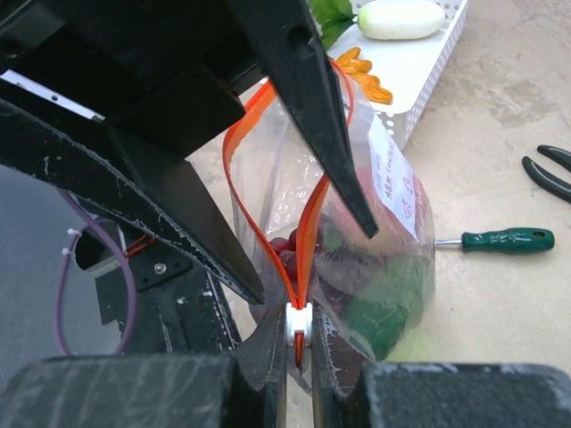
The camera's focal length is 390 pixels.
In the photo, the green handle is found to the right of the gripper.
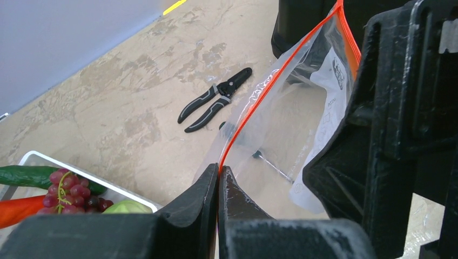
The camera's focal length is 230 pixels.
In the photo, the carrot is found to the left of the gripper.
